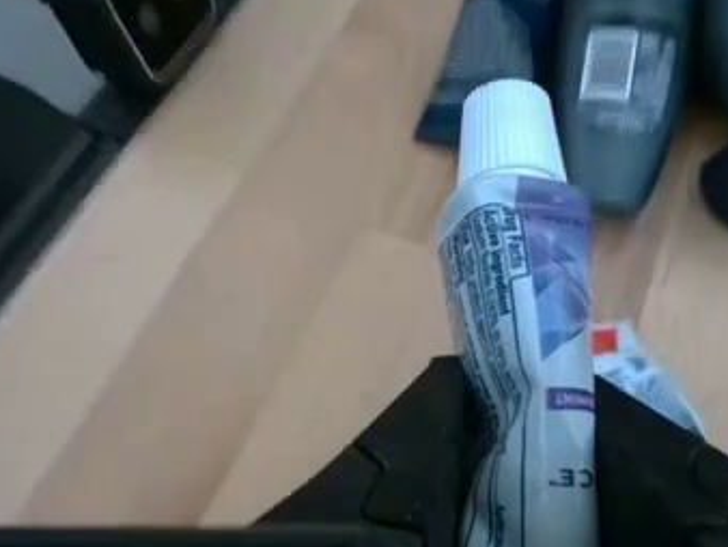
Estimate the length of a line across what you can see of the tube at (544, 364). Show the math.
Actual size ≈ 1.5 cm
Endpoints: (465, 366), (592, 363)
Size in the image = √((592 − 465)² + (366 − 363)²) = 127 px
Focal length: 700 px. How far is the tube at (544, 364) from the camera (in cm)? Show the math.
Distance from the camera = focal length × actual size ÷ size in the image = 700 × 1.5 ÷ 127 = 8.3 cm
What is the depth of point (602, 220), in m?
0.233
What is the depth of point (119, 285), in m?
0.219
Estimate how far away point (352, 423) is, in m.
0.199
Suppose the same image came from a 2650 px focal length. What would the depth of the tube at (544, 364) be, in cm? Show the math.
Distance from the camera = focal length × actual size ÷ size in the image = 2650 × 1.5 ÷ 127 = 31.3 cm
